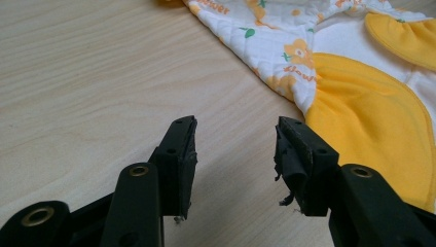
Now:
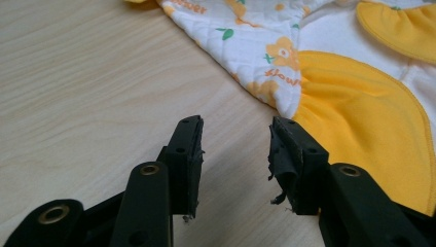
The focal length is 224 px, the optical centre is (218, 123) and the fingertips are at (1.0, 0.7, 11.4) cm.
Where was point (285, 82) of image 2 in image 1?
[301, 77]
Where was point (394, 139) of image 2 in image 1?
[400, 132]
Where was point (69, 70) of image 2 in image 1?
[103, 56]
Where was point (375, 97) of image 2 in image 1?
[383, 95]
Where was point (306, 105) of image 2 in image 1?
[321, 99]
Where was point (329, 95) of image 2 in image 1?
[341, 91]
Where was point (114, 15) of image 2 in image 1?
[143, 11]
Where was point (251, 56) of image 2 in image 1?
[270, 53]
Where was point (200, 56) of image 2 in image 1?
[223, 51]
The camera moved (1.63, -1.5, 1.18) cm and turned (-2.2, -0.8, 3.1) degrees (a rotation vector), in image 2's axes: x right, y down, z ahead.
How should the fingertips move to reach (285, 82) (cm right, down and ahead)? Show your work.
In image 1: (301, 77)
Lens distortion: small
Corrected for the turn = (301, 77) rotated by (2.2, 0.8, -3.1) degrees = (302, 63)
Parallax in y = 63 - 82 = -19 px
Pixels from centre = 63 - 123 = -60 px
Depth = (focal length * move down - pixels from centre * move ahead) / parallax = (224 * (-1.5) - (-60) * 1.18) / (-19) = (-336 - (-70.8)) / (-19) = -265.2 / (-19) = 14.0 cm
Right of the camera = (x - centre x) * depth / focal length = (285 - 218) * 14.0 / 224 = 4.2 cm
Down from the camera = (y - centre y) * depth / focal length = (82 - 123) * 14.0 / 224 = -2.6 cm
Offset = (right, down, depth) - fingertips = (4.2, -2.6, 14.0) - (1.0, 0.7, 11.4) = (3.2, -3.3, 2.6) cm
Between the fingers? no
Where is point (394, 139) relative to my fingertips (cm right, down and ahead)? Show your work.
In image 1: (400, 132)
Lens distortion: small
Corrected for the turn = (400, 132) rotated by (2.2, 0.8, -3.1) degrees = (405, 113)
Parallax in y = 113 - 139 = -26 px
Pixels from centre = 113 - 123 = -10 px
Depth = (focal length * move down - pixels from centre * move ahead) / parallax = (224 * (-1.5) - (-10) * 1.18) / (-26) = (-336 - (-11.8)) / (-26) = -324.2 / (-26) = 12.5 cm
Right of the camera ≈ 10.0 cm
Down from the camera ≈ 0.9 cm
Offset = (right, down, depth) - fingertips = (10.0, 0.9, 12.5) - (1.0, 0.7, 11.4) = (9.0, 0.2, 1.1) cm
Between the fingers? no
